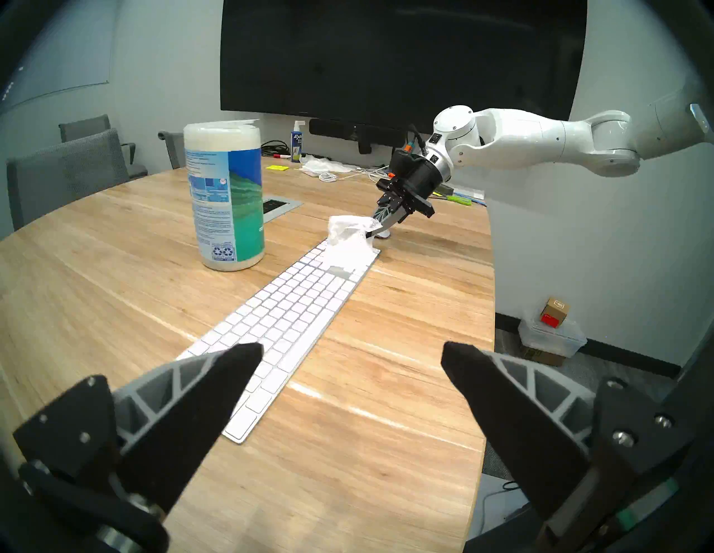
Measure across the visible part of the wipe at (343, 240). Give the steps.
Actual span ≈ 8.8 cm
Edges: (327, 237), (372, 247)
Span in the image = √((372 - 327)² + (247 - 237)²) = 46 px
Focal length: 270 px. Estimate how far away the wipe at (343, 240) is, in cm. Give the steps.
Depth = focal length · actual span / span in the image = 270 · 8.8 / 46 = 51.7 cm
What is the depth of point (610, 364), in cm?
138.5
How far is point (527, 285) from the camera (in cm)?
139.1
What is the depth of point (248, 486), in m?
0.184
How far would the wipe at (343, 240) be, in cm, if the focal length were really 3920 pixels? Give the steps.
Depth = focal length · actual span / span in the image = 3920 · 8.8 / 46 = 749.9 cm
